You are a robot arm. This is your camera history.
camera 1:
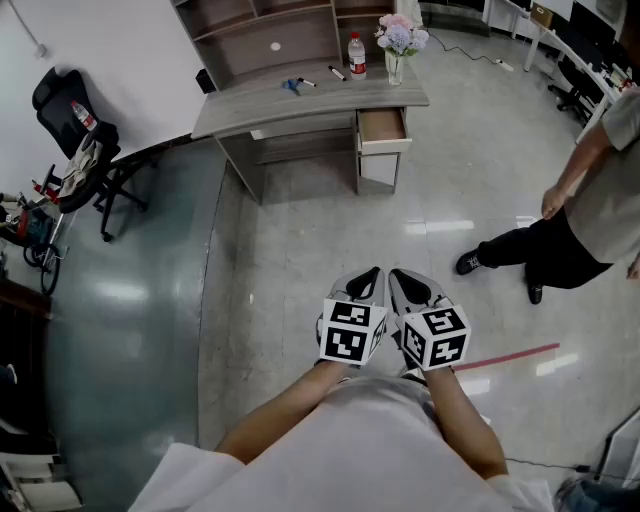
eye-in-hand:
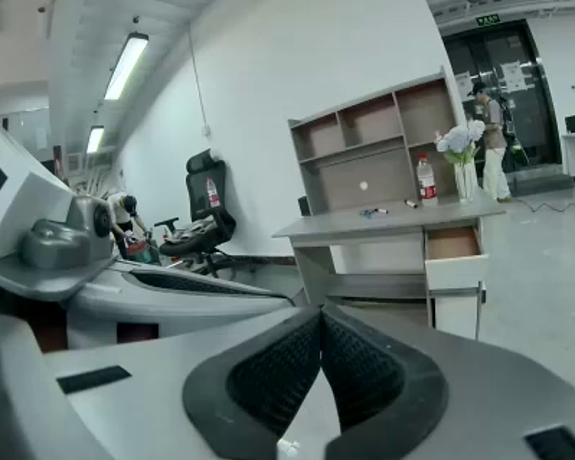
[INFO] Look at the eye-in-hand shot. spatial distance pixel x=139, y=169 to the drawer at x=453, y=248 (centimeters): 414.6
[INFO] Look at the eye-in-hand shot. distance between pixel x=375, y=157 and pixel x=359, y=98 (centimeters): 33.8
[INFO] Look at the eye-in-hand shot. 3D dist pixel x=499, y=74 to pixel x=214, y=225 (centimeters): 430.7
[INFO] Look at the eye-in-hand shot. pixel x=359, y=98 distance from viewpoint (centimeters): 90.6
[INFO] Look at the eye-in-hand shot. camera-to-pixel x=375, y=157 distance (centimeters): 108.5
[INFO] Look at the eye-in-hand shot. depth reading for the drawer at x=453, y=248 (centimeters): 65.5
